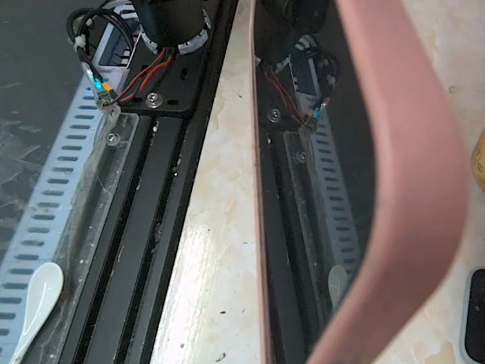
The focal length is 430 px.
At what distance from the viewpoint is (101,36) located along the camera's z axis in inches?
20.31

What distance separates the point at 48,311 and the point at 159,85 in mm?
210

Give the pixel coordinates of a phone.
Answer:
[318,188]

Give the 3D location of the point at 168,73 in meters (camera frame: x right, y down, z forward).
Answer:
(-0.068, -0.101, 0.460)

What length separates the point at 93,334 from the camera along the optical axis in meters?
0.365

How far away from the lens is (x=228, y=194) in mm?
396

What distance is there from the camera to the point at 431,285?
0.045 metres

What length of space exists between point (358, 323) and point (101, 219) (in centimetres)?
37.4

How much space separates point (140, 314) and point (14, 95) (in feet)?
0.827

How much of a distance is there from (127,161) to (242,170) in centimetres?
10.4

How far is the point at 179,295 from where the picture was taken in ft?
1.183

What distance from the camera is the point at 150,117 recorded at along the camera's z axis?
17.65 inches

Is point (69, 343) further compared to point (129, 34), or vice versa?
point (129, 34)

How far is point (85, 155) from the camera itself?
17.14 inches

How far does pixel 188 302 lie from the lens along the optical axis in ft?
1.168

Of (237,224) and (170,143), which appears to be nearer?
(237,224)

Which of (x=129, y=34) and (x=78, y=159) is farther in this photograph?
(x=129, y=34)

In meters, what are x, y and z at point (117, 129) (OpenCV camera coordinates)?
(-0.111, -0.046, 0.444)
